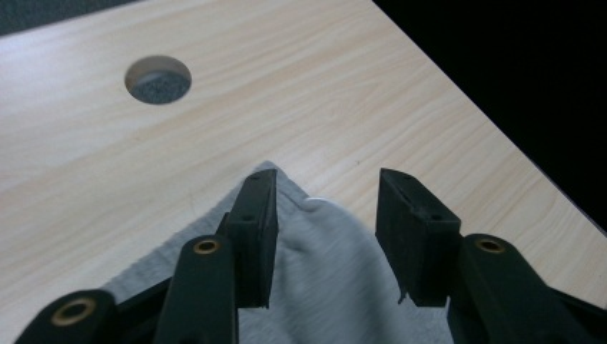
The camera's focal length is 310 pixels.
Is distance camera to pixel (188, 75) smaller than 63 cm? yes
